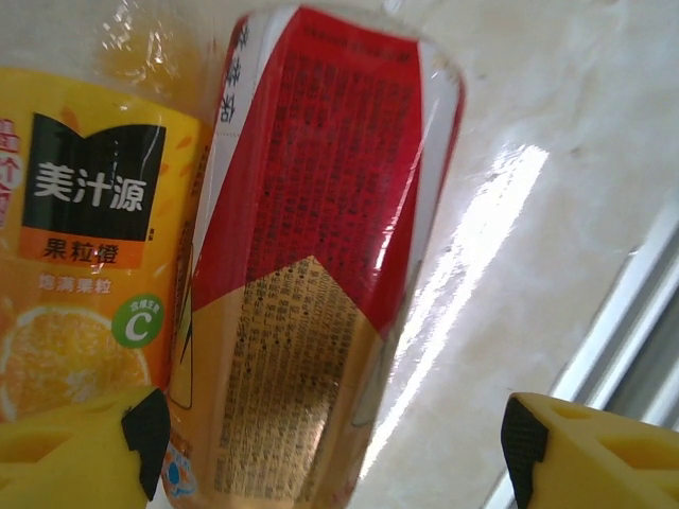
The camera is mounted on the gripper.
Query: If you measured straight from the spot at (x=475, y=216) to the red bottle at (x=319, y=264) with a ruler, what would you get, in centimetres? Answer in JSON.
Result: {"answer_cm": 9.5}
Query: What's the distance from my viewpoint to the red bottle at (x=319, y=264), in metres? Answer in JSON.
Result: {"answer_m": 0.102}
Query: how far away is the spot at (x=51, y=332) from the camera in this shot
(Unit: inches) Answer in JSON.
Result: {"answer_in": 4.1}
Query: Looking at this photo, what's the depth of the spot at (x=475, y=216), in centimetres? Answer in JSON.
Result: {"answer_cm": 17.2}
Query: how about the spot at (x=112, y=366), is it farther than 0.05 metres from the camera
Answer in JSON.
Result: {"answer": true}
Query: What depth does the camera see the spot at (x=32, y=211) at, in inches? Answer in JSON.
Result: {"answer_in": 3.9}
